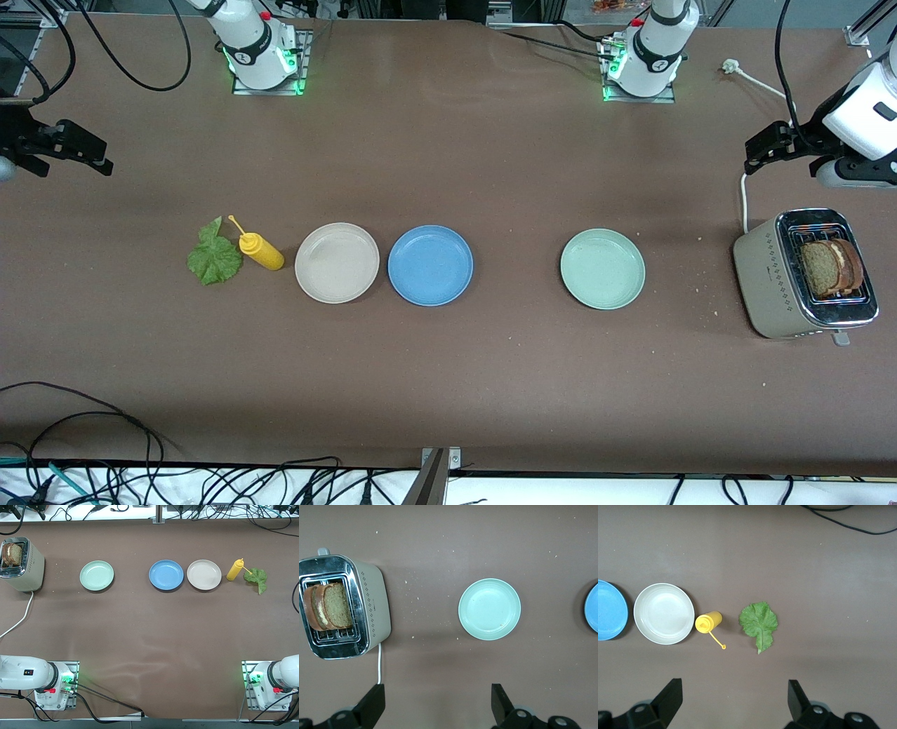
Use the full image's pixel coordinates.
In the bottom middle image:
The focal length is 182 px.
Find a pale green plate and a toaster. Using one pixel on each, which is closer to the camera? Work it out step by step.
Pale green plate: at (490, 609), depth ~ 59.3 cm
Toaster: at (372, 607), depth ~ 46.5 cm
Depths: 46.5 < 59.3
Answer: toaster
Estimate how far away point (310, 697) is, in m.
0.661
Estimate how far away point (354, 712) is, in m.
0.113
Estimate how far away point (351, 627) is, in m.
0.436
